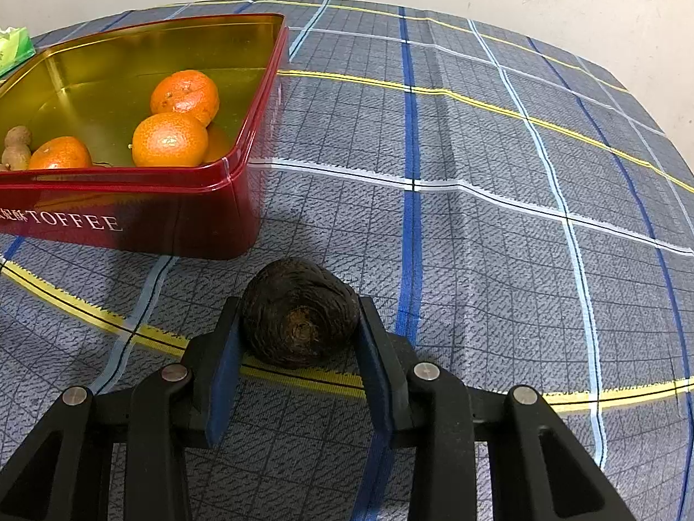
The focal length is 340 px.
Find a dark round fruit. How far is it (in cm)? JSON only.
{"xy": [298, 313], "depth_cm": 10.2}
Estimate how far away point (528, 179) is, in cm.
17.8
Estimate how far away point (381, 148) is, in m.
0.192
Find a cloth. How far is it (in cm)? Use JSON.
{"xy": [517, 218], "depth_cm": 15.9}
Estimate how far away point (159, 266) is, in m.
0.142
